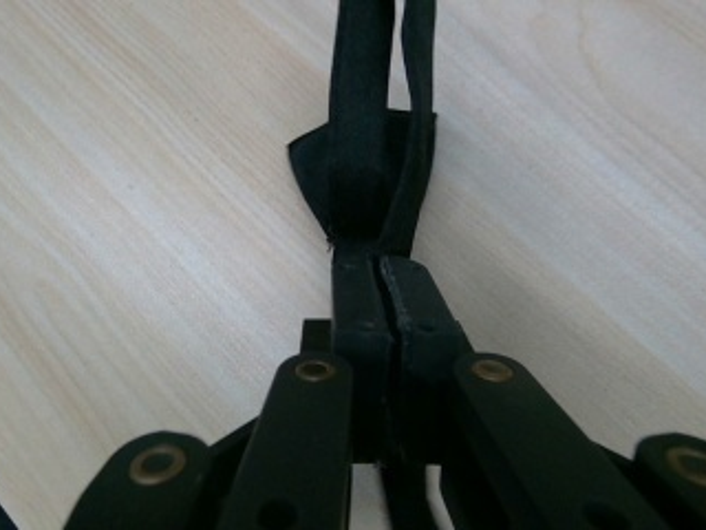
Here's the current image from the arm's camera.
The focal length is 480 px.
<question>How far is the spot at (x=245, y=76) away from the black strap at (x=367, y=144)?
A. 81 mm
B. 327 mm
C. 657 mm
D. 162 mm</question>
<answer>A.</answer>
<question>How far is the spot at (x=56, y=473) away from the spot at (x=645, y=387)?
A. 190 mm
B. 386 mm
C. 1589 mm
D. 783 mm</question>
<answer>A.</answer>
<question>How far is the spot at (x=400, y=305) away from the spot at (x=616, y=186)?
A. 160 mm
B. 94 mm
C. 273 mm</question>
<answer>B.</answer>
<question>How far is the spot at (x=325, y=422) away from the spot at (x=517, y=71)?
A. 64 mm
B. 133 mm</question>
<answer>B.</answer>
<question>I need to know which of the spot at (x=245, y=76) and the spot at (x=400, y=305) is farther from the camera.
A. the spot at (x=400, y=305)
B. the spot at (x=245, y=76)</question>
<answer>B.</answer>
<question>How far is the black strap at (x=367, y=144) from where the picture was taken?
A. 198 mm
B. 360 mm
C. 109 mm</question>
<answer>C.</answer>
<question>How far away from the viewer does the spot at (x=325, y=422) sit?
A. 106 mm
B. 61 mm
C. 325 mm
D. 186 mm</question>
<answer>B.</answer>
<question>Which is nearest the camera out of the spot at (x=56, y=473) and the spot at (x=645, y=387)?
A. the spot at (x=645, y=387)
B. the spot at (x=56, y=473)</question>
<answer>A.</answer>
